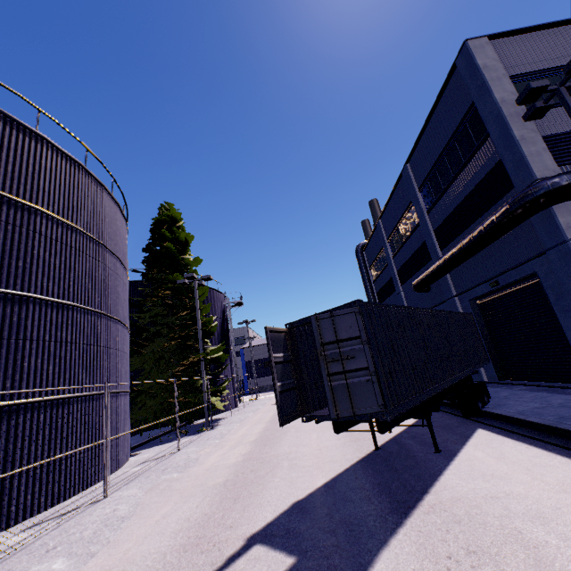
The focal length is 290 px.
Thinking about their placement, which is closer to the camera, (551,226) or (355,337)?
(355,337)

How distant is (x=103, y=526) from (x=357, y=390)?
626 centimetres

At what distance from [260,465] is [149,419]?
11.3 m

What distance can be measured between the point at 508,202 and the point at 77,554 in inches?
615

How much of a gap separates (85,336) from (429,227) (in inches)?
778

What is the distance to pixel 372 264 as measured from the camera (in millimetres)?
33469

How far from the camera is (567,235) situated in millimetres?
9969

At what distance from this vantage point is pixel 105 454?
8422 millimetres

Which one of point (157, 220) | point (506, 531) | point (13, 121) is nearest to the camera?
point (506, 531)

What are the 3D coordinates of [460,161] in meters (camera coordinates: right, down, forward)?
(9.29, -6.55, 15.12)

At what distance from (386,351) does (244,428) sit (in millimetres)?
12746

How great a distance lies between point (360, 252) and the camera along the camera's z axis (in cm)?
3472

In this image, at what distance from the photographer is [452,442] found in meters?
7.80

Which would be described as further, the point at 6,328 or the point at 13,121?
the point at 13,121

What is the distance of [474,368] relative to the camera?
11070 millimetres

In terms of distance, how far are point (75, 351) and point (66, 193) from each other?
19.9ft

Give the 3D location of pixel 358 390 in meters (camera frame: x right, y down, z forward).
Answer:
(1.47, 2.11, 5.75)

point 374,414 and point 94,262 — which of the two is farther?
point 94,262

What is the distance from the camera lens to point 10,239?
8.70 meters

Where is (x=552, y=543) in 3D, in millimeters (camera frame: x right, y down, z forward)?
(3307, 3196, 3533)

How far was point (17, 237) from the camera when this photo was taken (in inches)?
350

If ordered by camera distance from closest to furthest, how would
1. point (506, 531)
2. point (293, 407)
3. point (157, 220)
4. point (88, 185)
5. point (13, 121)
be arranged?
point (506, 531) → point (293, 407) → point (13, 121) → point (88, 185) → point (157, 220)

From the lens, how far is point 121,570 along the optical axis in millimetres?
4641
